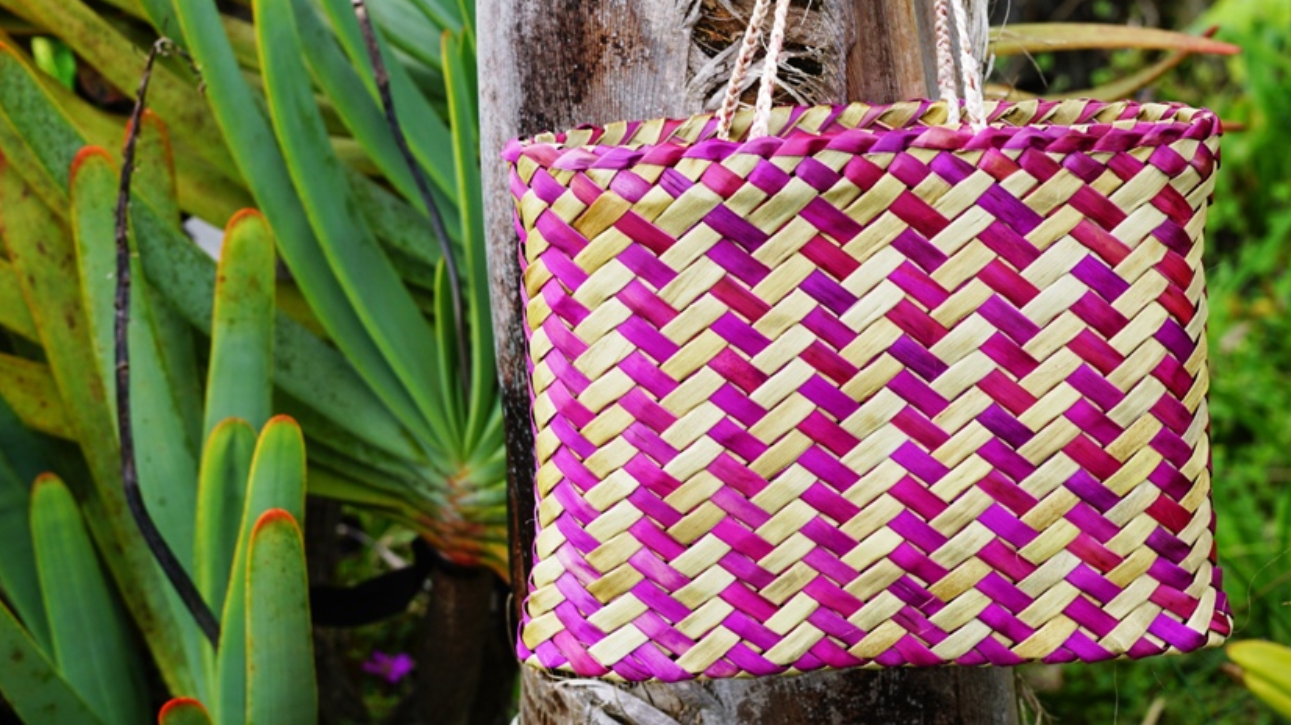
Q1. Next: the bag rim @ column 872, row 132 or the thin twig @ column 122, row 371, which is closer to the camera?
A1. bag rim

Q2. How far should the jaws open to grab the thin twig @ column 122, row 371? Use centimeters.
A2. 0.5

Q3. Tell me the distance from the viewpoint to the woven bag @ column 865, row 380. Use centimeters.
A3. 65.9

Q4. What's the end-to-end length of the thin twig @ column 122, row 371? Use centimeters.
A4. 32.0

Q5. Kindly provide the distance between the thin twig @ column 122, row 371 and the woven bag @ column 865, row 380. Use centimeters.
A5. 47.5

